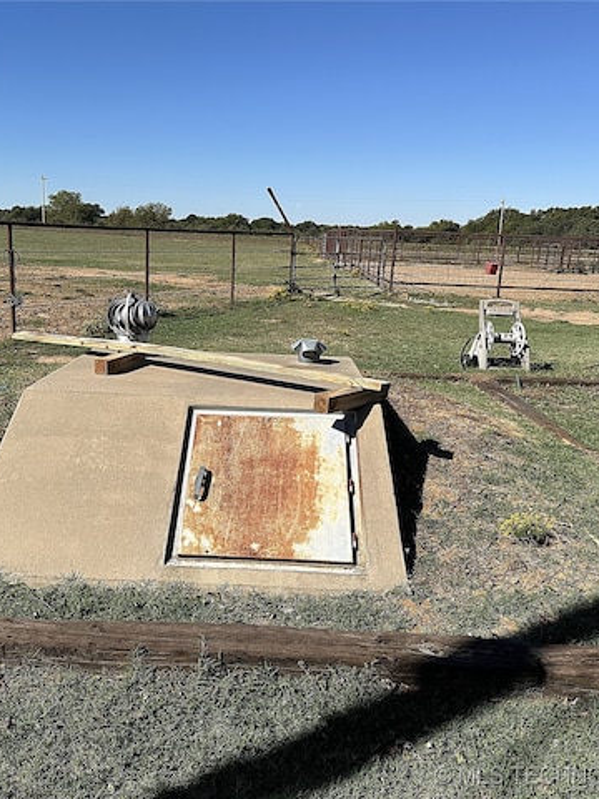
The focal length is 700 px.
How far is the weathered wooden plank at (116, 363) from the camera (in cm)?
461.3
